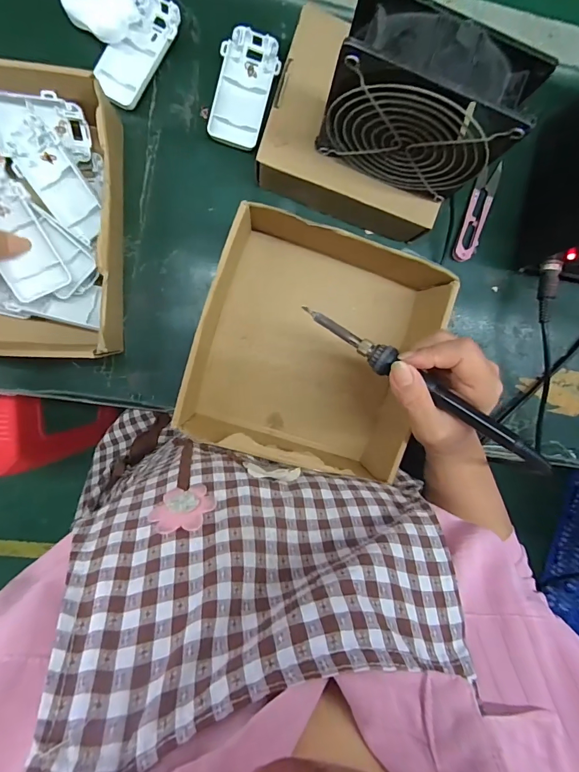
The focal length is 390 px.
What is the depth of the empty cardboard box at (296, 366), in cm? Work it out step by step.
Opposite edges: (355, 234), (278, 462)
Physical span ≈ 22.7 cm
Span in the image = √((355 − 278)² + (462 − 234)²) = 241 px
Depth = focal length × physical span ÷ span in the image = 390 × 22.7 ÷ 241 = 36.7 cm
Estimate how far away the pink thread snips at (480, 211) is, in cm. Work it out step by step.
Opposite edges: (498, 162), (465, 261)
Physical span ≈ 10.6 cm
Span in the image = √((498 − 465)² + (261 − 162)²) = 104 px
Depth = focal length × physical span ÷ span in the image = 390 × 10.6 ÷ 104 = 39.8 cm
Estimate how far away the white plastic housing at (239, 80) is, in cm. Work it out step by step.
Opposite edges: (259, 32), (223, 143)
Physical span ≈ 10.7 cm
Span in the image = √((259 − 223)² + (143 − 32)²) = 117 px
Depth = focal length × physical span ÷ span in the image = 390 × 10.7 ÷ 117 = 35.7 cm
